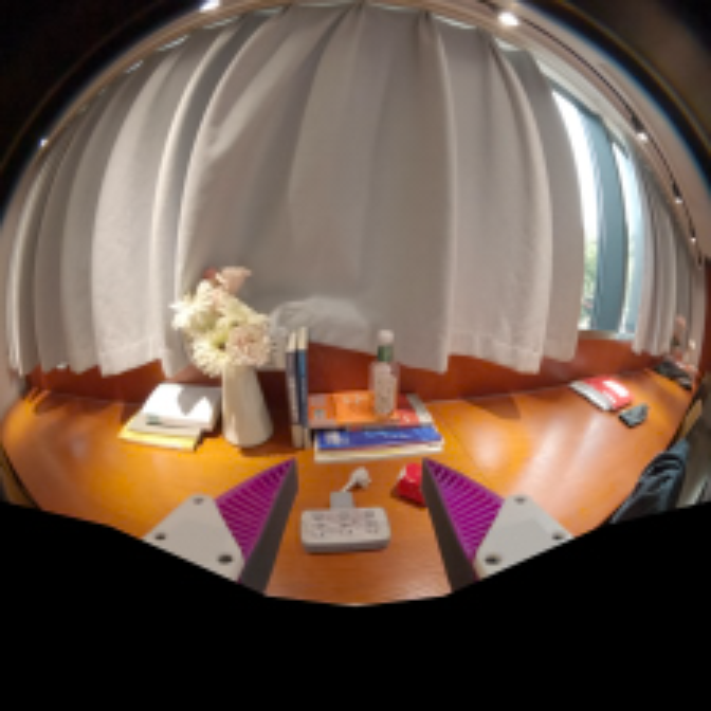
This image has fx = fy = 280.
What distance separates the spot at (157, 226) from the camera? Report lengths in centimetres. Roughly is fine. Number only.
42
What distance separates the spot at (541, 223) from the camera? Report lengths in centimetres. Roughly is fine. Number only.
52
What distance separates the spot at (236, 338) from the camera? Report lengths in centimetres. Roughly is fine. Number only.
48
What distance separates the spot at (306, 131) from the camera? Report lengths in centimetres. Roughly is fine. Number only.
49
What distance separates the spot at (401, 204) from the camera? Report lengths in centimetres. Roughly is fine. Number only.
58
